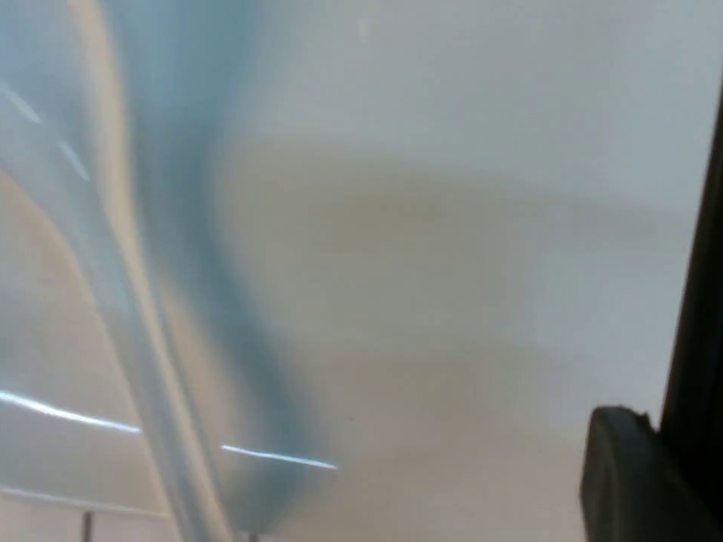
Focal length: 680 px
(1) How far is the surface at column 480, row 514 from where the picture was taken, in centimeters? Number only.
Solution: 20.1
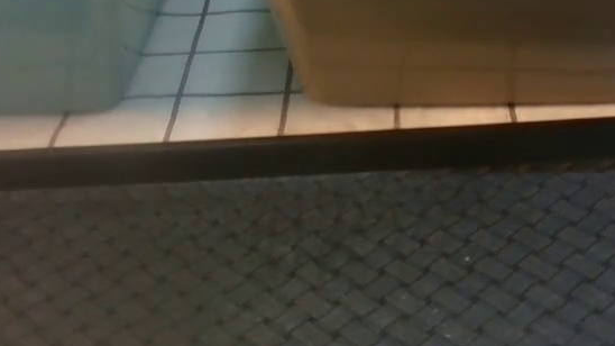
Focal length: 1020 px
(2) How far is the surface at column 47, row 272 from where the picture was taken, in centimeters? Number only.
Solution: 36.8
